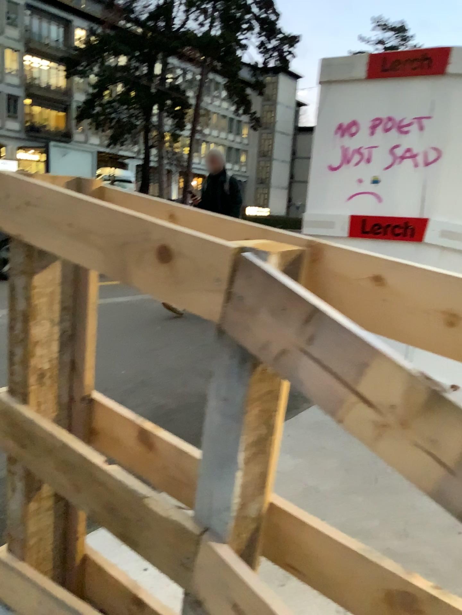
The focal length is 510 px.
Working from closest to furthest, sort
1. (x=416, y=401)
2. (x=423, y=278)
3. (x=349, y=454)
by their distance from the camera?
(x=416, y=401) < (x=423, y=278) < (x=349, y=454)

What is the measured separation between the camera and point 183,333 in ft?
13.5

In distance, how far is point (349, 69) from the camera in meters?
3.32

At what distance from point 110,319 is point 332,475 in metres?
2.78

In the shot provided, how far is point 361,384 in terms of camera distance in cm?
70

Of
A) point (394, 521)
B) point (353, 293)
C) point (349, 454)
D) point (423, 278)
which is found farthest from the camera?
point (349, 454)

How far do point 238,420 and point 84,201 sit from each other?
50 cm

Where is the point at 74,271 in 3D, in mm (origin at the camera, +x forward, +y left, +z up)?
(1176, 358, 67)

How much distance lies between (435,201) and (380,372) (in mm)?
2746

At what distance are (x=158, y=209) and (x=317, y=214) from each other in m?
2.71

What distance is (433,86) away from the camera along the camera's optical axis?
9.99ft

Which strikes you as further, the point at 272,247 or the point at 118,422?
the point at 118,422

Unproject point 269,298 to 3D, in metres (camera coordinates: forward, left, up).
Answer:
(0.76, -0.06, 0.00)

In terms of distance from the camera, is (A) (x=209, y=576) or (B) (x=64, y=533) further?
(B) (x=64, y=533)

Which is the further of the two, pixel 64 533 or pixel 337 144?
pixel 337 144

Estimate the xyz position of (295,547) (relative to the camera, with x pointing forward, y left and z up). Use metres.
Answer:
(0.99, -0.13, -0.48)

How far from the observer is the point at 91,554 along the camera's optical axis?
5.01 feet

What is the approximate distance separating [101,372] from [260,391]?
267 cm

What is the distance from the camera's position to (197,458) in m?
1.06

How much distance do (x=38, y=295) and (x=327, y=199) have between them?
2705 millimetres

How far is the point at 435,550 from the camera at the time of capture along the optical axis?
5.88 feet

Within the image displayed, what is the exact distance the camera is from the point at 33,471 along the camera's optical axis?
1126mm

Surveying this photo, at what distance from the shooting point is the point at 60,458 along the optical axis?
1.09 m
